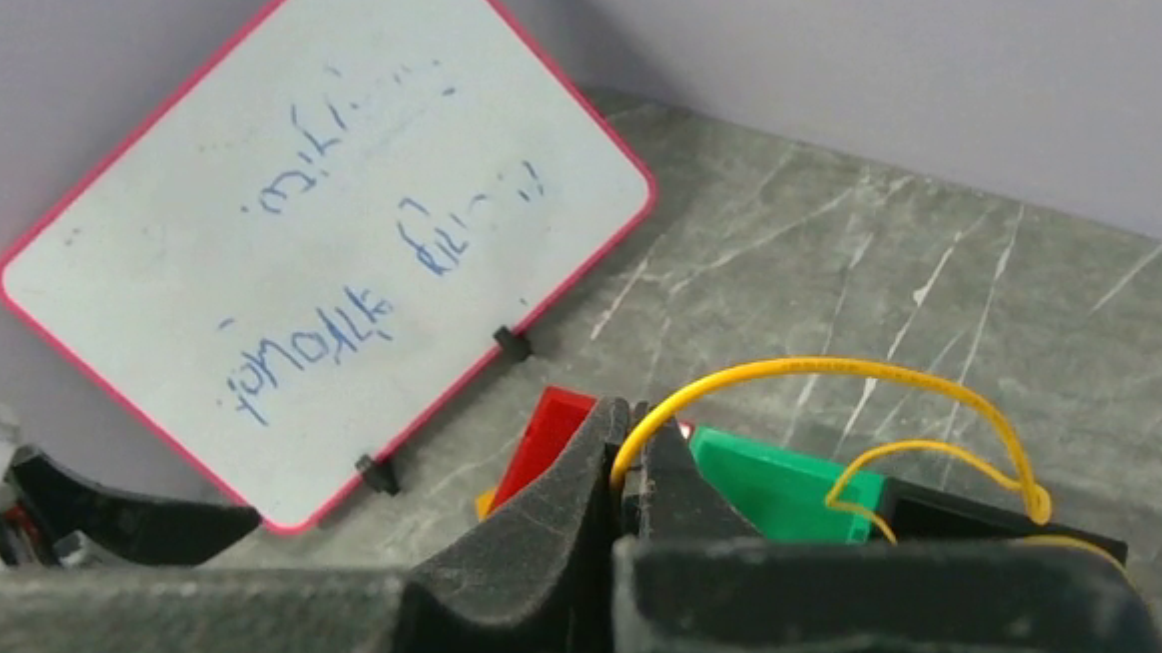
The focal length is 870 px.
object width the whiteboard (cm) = 29.6
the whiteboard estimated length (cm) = 41.4
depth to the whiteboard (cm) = 65.8
